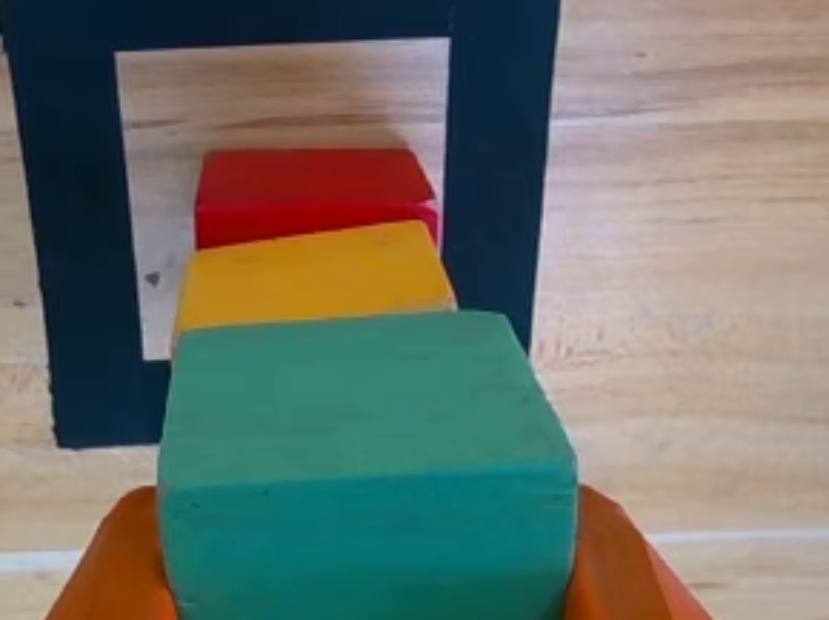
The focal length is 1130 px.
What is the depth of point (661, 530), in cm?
26.0
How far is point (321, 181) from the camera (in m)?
0.197
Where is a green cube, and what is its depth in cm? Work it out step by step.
Location: (364, 472)
Edge pixels: (166, 565), (571, 535)
Apparent size = √((571 - 166)² + (565 - 535)²) = 406 px
Actual size ≈ 4.0 cm
Distance from the camera = focal length × actual size / apparent size = 1130 × 4.0 / 406 = 11.1 cm
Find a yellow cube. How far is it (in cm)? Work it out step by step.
Location: (358, 272)
Edge pixels: (183, 289), (442, 264)
Apparent size = √((442 - 183)² + (289 - 264)²) = 260 px
Actual size ≈ 3.7 cm
Distance from the camera = focal length × actual size / apparent size = 1130 × 3.7 / 260 = 16.1 cm
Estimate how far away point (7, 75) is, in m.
0.210
